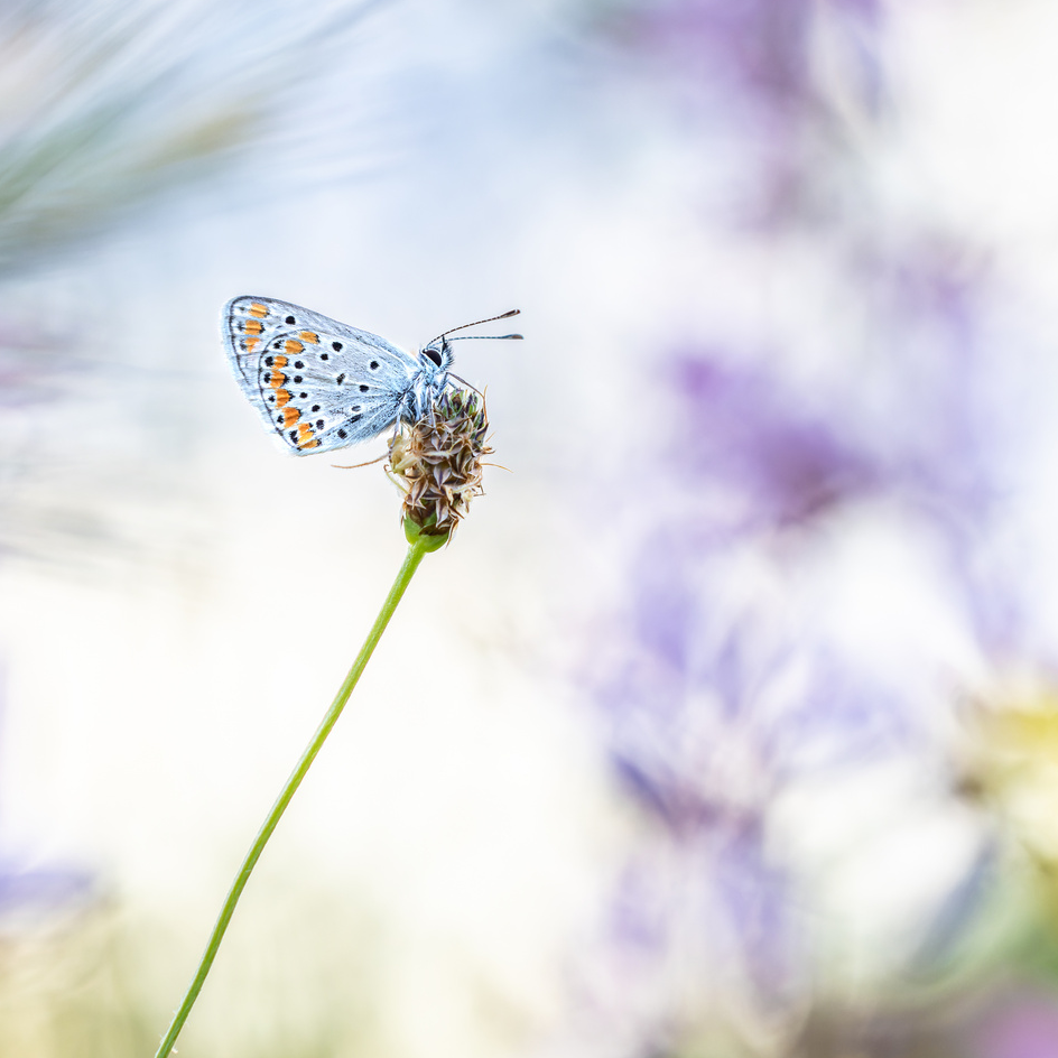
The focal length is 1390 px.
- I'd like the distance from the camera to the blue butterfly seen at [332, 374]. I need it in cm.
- 8.9 centimetres
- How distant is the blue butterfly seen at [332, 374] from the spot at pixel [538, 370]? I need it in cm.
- 10.4 centimetres
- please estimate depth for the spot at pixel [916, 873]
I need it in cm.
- 14.2 centimetres
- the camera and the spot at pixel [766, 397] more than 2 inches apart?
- Yes
